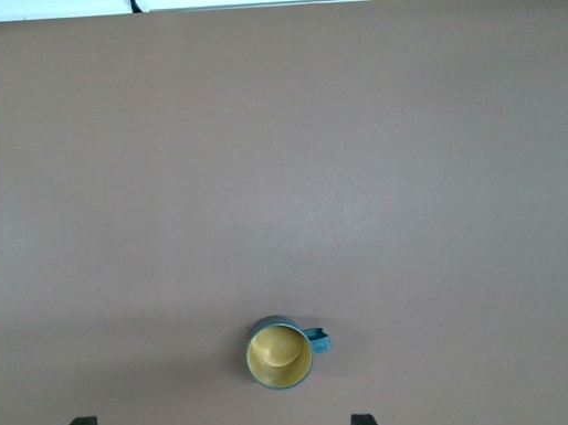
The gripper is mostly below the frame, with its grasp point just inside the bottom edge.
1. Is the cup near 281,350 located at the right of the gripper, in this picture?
yes
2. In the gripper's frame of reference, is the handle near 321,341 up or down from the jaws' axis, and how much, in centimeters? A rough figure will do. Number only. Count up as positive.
-8
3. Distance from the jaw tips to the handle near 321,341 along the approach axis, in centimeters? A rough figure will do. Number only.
39
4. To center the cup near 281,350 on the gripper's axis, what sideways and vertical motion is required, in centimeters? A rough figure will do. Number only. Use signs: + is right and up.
[+5, -11]
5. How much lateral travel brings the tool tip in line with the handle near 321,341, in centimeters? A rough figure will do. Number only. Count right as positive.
+10
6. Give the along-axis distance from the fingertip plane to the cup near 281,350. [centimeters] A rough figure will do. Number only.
43
